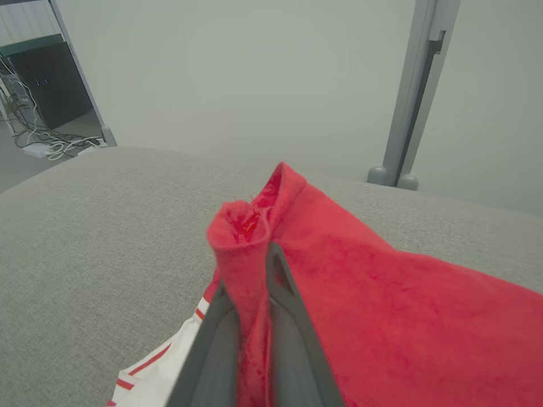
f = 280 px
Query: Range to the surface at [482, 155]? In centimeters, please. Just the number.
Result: 53.7
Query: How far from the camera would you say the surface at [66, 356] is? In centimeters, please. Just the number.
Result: 18.1
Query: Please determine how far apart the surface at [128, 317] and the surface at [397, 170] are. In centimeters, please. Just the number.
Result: 60.8
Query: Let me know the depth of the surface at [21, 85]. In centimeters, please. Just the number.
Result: 138.8
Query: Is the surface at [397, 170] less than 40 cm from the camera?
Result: No.
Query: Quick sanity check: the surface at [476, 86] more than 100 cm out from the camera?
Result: No.
